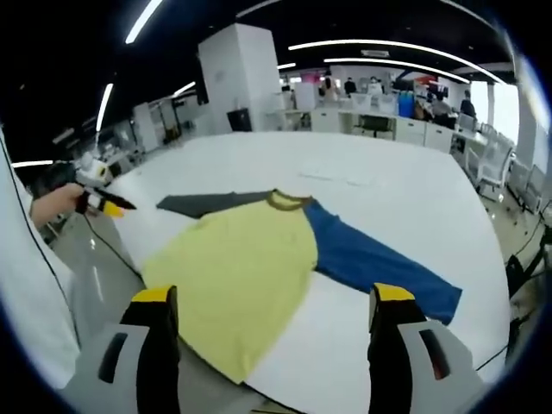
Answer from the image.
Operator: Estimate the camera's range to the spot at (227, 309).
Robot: 0.274 m
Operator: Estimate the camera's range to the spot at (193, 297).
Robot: 0.299 m
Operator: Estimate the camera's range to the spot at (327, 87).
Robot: 3.773 m
